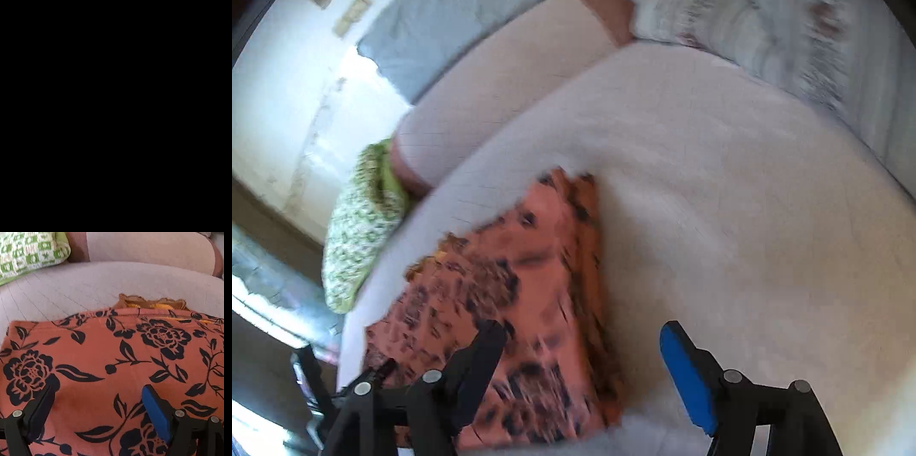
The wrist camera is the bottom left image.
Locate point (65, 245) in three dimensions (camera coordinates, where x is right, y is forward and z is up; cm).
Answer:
(-16.0, 38.2, 37.0)

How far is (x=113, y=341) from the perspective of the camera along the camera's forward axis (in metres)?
0.167

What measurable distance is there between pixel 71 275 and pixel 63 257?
0.104 metres

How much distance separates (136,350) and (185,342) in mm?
76

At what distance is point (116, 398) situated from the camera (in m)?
0.121

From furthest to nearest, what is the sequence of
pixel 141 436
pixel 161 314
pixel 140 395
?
pixel 161 314
pixel 140 395
pixel 141 436

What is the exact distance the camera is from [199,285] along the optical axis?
0.369 m

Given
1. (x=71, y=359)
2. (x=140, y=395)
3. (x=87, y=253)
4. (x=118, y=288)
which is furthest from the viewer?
(x=87, y=253)

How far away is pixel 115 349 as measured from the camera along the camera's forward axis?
0.158 meters

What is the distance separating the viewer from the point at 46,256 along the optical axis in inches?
13.74

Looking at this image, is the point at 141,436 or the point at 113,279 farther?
the point at 113,279

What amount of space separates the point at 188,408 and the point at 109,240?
586 millimetres

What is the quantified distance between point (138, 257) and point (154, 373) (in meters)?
0.519

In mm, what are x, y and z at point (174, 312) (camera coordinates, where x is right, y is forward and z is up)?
(116, 226, 58)

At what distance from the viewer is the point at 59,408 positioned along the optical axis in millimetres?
110

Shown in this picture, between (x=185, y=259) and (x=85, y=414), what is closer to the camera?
(x=85, y=414)

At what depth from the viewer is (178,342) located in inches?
6.70

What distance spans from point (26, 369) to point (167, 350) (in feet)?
0.577

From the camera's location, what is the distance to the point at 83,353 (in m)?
0.154

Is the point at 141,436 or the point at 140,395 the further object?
the point at 140,395

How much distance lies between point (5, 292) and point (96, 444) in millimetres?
493

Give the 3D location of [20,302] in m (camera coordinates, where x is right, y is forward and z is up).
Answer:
(-0.227, 0.276, 0.109)

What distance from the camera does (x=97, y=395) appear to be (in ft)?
0.398
